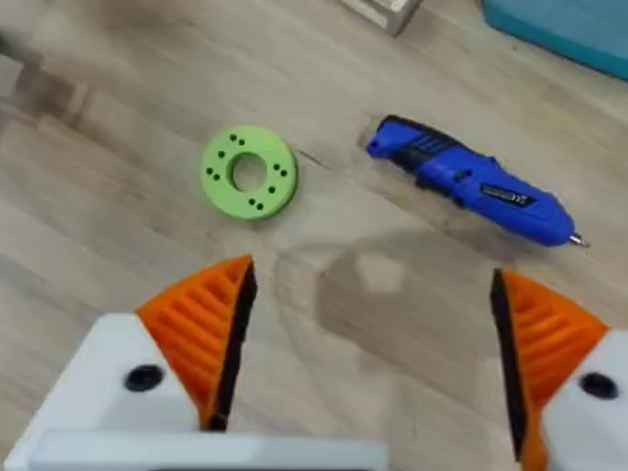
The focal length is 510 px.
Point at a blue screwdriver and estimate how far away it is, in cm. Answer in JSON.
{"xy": [460, 174], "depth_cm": 46.1}
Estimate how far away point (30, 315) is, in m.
0.494
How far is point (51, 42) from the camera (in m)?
0.495
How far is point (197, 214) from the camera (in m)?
0.496
